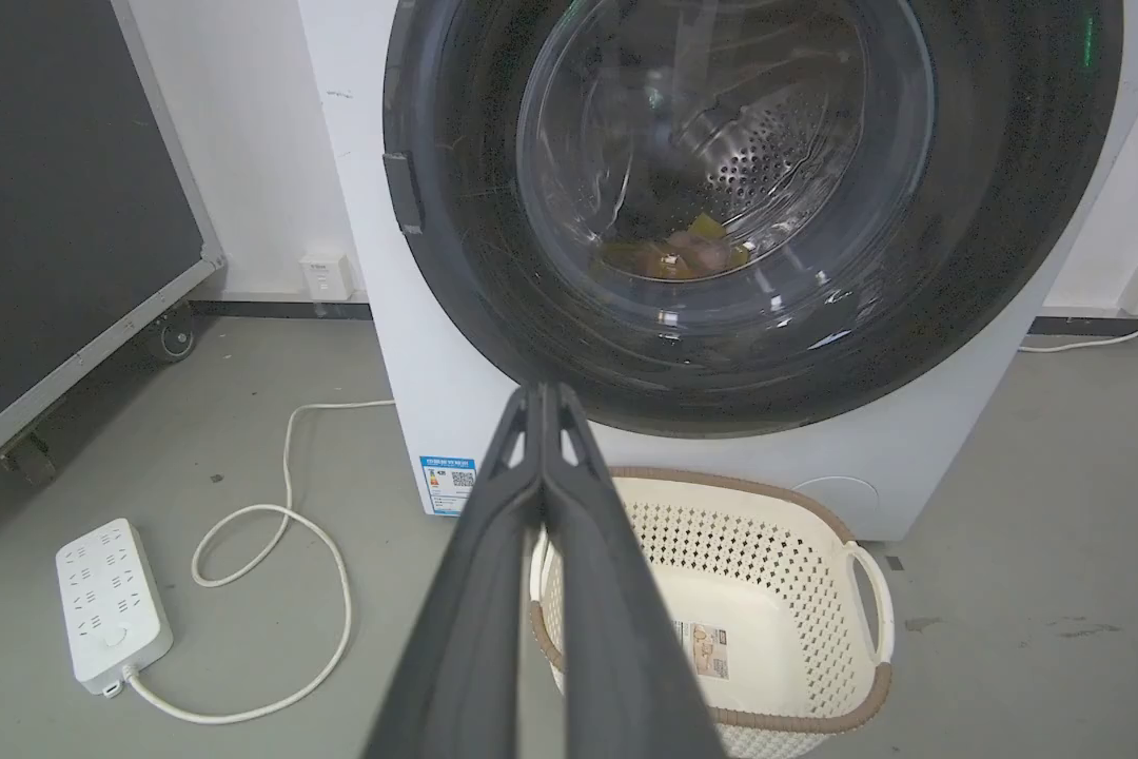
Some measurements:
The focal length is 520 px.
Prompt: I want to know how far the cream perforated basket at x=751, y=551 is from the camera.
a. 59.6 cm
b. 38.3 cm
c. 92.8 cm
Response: a

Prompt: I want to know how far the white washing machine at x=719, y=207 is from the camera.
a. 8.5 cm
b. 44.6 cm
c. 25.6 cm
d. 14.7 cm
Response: b

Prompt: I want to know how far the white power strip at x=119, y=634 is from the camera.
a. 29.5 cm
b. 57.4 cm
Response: b

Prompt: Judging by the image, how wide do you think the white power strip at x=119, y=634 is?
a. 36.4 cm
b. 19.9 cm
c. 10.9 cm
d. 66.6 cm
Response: c

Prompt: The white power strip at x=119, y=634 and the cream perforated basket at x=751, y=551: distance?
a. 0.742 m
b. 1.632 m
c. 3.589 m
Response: a

